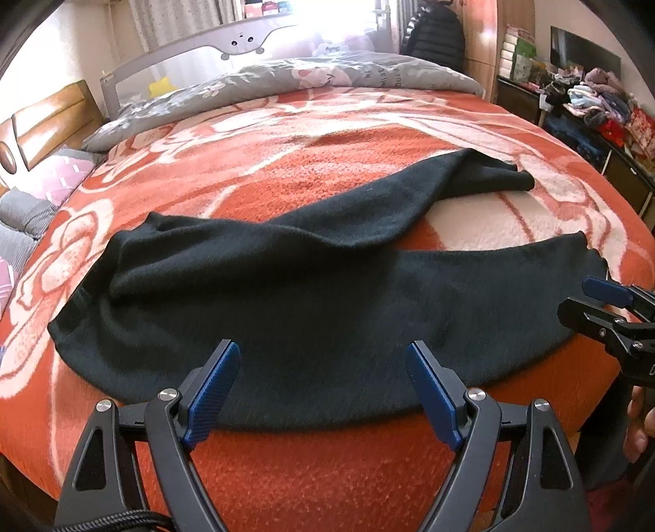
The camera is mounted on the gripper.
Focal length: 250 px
<question>Which one's further back, pixel (189, 158) or pixel (142, 217)? Use a full sentence.</question>
<answer>From the camera's viewpoint, the farther of pixel (189, 158) and pixel (142, 217) is pixel (189, 158).</answer>
<question>What's the distance to pixel (256, 437) from the camera position? Use a full sentence.</question>
<answer>The distance from the camera to pixel (256, 437) is 142 millimeters.</answer>
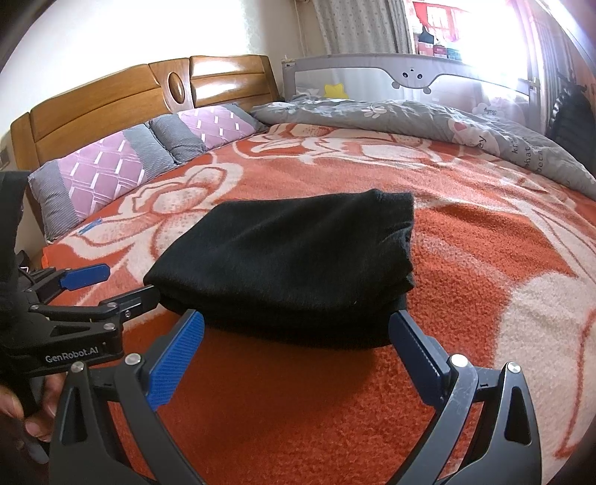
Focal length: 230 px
<question>Which one's further back, pixel (357, 437) or pixel (241, 147)? Use a full sentence.</question>
<answer>From the camera's viewpoint, the farther of pixel (357, 437) and pixel (241, 147) is pixel (241, 147).</answer>
<question>What's the distance to pixel (425, 234) from the camera position? Use a full sentence.</question>
<answer>The distance from the camera to pixel (425, 234) is 269 millimeters.</answer>
